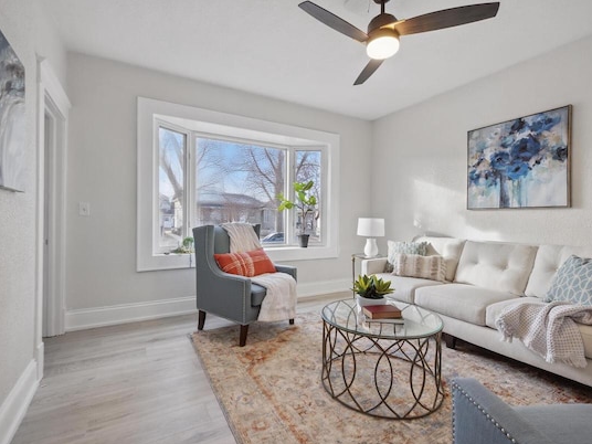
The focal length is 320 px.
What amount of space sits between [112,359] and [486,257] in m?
3.26

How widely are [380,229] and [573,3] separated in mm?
2596

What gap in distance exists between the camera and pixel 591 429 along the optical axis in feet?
2.94

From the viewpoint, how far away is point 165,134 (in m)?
3.57

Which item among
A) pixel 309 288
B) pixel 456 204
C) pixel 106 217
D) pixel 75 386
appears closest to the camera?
pixel 75 386

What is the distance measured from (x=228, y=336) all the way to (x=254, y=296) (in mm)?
497

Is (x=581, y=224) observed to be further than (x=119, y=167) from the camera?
No

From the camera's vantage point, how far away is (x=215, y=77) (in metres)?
3.41

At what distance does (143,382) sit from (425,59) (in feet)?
11.4

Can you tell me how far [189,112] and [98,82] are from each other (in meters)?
0.84

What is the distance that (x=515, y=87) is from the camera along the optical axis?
306 cm

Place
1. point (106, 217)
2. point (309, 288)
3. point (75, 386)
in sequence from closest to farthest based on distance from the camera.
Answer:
point (75, 386) → point (106, 217) → point (309, 288)

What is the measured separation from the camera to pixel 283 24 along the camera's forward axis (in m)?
2.48

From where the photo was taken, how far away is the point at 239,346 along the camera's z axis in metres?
2.55

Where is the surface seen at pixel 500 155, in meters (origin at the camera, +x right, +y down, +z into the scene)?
(2.04, -0.66, 3.15)

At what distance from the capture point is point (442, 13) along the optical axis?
1.76 m

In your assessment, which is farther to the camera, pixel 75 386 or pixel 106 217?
pixel 106 217

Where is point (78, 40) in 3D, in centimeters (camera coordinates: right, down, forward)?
(-185, -155, 274)

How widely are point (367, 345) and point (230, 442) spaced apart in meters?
1.45

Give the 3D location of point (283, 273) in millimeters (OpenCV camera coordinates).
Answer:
(-125, 508, 3133)

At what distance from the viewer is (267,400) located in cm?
180

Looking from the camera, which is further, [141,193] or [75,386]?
[141,193]

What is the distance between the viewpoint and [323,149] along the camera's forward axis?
461cm
